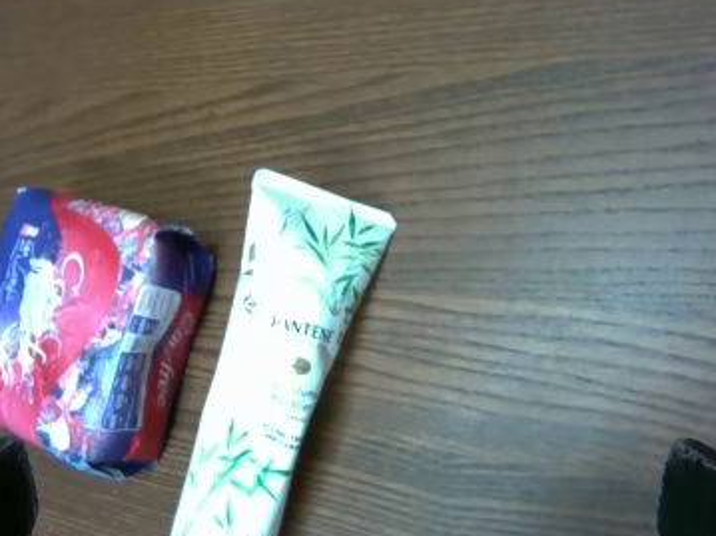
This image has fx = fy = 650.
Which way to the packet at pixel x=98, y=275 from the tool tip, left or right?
Relative to my fingers, the packet is on my left.
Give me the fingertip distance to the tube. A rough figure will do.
Measured at the fingertips, my distance to the tube is 212 millimetres.
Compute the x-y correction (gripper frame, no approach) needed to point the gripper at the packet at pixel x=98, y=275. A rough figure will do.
To center the packet at pixel x=98, y=275 on the tool axis, the gripper moves 125 millimetres to the left and 82 millimetres down.
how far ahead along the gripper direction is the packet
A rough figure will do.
To be level with the packet, the gripper must still advance 215 millimetres.
